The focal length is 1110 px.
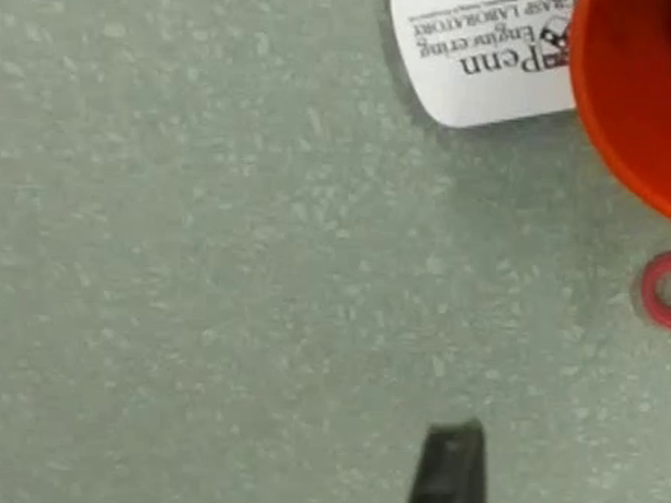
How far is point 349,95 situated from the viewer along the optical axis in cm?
34.7

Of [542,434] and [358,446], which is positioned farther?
[358,446]

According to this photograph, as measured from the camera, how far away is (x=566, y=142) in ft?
1.09

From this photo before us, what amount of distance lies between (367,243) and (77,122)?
0.10 m

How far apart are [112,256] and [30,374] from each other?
0.07 metres

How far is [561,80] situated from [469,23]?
0.098ft

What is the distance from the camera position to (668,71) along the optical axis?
10.89 inches

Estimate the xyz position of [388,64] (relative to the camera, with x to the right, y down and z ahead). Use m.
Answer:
(0.017, -0.056, 0.337)

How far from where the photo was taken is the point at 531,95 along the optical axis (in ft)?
1.03

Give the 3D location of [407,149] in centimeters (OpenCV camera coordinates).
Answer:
(2.3, -3.2, 35.1)

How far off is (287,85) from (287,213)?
0.05m

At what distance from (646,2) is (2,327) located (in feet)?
0.91

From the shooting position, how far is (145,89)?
366 millimetres

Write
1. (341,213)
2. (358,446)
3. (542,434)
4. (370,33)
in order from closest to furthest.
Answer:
(370,33) → (341,213) → (542,434) → (358,446)

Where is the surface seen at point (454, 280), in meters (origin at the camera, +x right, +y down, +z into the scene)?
(0.040, 0.010, 0.373)

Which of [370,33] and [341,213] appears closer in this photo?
[370,33]

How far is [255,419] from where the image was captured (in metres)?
0.43

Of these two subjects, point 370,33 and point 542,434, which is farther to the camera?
point 542,434

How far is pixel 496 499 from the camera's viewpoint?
1.394 ft

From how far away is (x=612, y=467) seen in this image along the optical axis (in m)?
0.40

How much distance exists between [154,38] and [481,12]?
105 millimetres

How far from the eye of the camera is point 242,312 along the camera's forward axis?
0.41 meters

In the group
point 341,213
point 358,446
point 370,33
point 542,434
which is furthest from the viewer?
point 358,446
